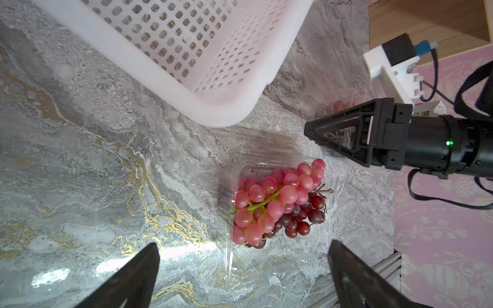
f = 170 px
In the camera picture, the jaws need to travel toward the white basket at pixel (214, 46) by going up.
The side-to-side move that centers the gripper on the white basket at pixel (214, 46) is 0.04 m left.
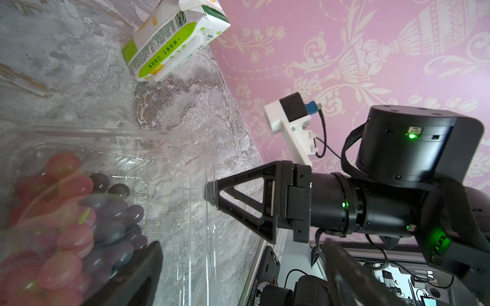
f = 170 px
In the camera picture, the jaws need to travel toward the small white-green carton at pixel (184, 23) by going up.
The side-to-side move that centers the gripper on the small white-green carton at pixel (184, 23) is 0.06 m left.
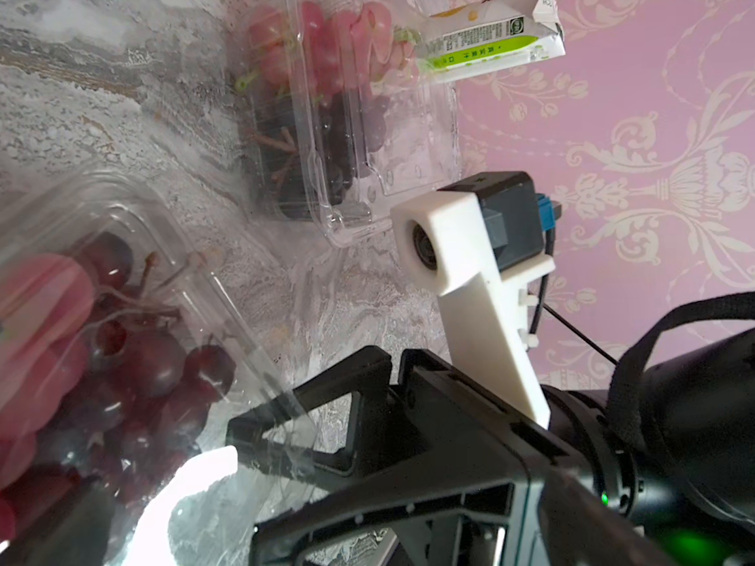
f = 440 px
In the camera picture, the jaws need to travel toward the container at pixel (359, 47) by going up.
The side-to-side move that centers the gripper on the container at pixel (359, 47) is 0.02 m right.
